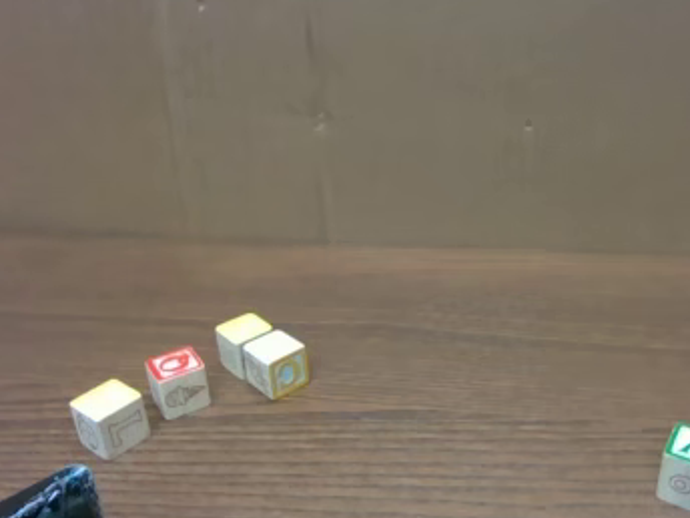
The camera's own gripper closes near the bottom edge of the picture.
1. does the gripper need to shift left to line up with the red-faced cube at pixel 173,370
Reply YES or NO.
YES
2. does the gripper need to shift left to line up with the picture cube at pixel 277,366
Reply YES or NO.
YES
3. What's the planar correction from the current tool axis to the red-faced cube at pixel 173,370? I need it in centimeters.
Shift 15.1 centimeters left and 15.8 centimeters down.
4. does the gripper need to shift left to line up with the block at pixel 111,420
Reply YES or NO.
YES
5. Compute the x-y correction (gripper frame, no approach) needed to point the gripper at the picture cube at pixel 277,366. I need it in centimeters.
You'd move 8.8 centimeters left and 16.2 centimeters down.
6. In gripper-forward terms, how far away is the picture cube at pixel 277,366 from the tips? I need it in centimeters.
About 28.0 centimeters.
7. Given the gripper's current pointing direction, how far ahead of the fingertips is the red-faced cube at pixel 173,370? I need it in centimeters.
Still 26.9 centimeters.
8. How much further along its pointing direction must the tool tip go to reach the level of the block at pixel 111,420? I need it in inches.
8.9 inches from the fingertips.
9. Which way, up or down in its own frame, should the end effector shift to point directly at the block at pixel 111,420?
Move down.
